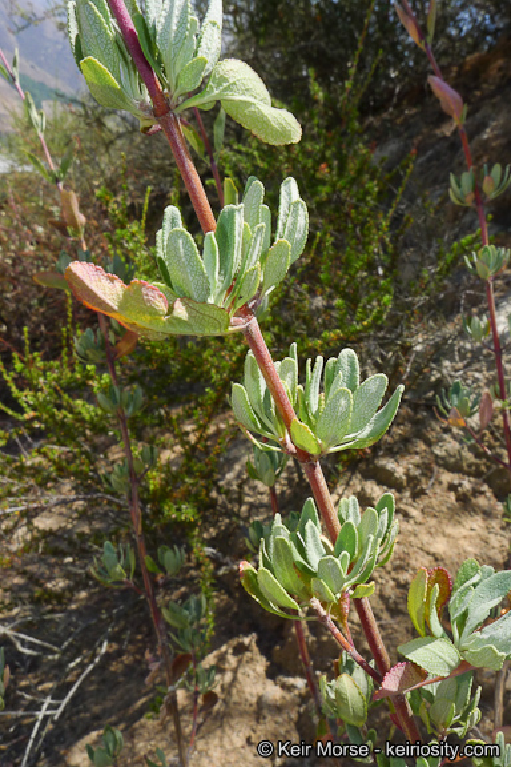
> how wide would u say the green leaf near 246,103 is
Around 1.4 cm, I'd say.
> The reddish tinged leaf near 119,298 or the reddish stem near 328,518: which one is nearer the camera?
the reddish tinged leaf
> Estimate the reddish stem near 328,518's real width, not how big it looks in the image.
0.4 cm wide.
